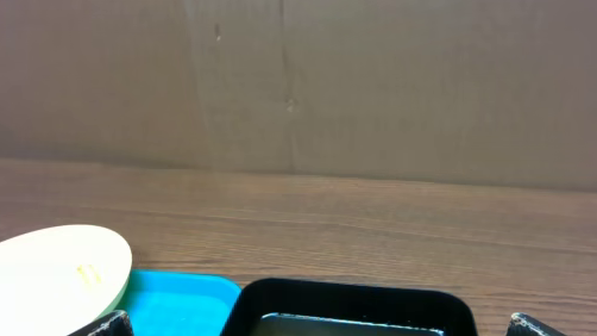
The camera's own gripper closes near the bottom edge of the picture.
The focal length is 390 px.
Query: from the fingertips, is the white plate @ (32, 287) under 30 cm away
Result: nope
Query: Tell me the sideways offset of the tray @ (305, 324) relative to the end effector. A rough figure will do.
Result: 1 cm left, approximately.
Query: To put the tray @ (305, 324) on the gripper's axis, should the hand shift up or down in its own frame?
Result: In the gripper's own frame, the vertical direction toward the tray @ (305, 324) is down.
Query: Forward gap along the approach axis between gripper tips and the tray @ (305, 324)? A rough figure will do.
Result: 19 cm.
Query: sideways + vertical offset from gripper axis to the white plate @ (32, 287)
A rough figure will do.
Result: It's 28 cm left and 17 cm down in the gripper's frame.
